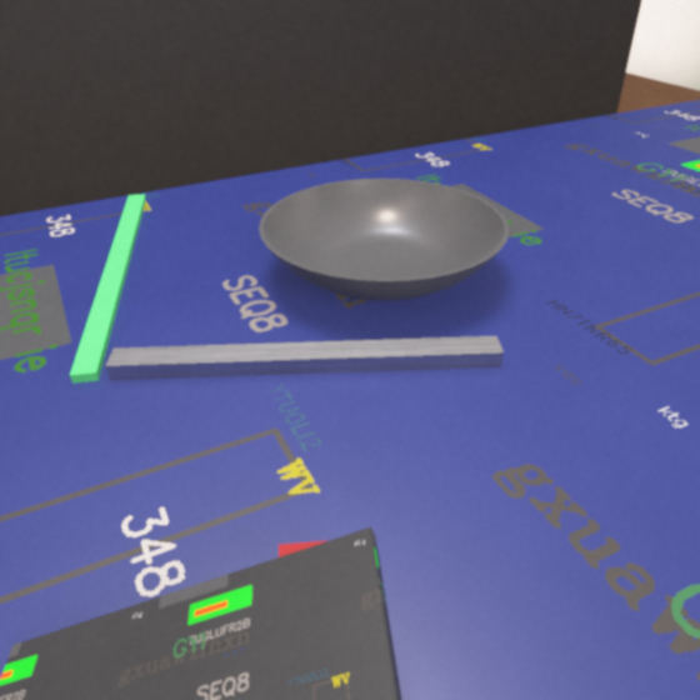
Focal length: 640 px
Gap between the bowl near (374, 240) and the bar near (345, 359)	1.3 inches
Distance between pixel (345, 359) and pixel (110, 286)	7.8 inches
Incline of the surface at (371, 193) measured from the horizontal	54 deg
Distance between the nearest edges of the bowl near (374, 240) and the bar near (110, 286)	4.3 inches
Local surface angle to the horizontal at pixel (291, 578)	20 deg
